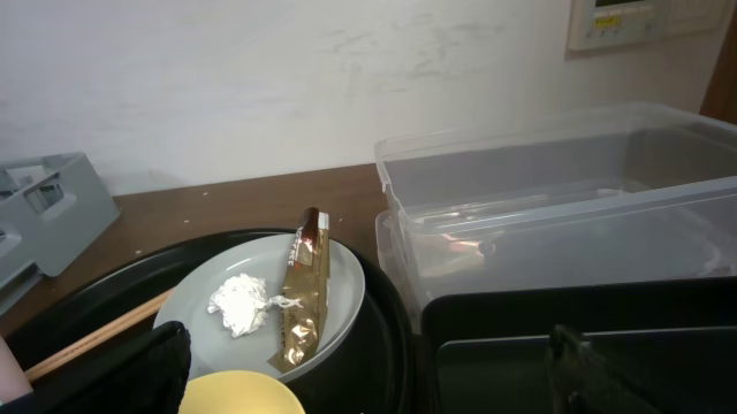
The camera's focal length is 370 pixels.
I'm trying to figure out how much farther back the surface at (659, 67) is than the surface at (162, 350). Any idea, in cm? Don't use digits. fifty centimetres
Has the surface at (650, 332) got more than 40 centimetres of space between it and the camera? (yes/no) no
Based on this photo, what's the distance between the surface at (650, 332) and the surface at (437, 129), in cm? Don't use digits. forty-one centimetres
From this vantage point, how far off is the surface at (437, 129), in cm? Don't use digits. sixty-one centimetres
